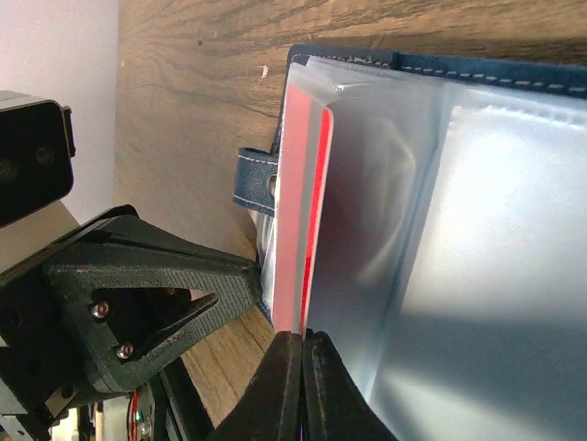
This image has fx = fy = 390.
Q1. How far does the surface at (22, 23) sit from the surface at (573, 355)?
A1. Approx. 26.0in

Q2. Along the viewing direction, how far away is the surface at (440, 229)?
A2. Approx. 3.4in

Q3. Camera distance of the surface at (243, 157)?
A3. Approx. 5.6in

Q4. From the camera, how far is the surface at (475, 15)?
A4. Approx. 3.2in

Q5. dist the surface at (23, 41) to the surface at (243, 157)?
A5. Approx. 21.5in

Q6. Of the surface at (22, 289) and the surface at (573, 355), which sits deeper in the scene?
A6. The surface at (22, 289)

Q7. What is the direct line distance between the surface at (475, 15) and the surface at (440, 229)?
A7. Approx. 1.8in

Q8. From where this photo was taken, how far away is the surface at (23, 41)?
A8. Approx. 20.1in

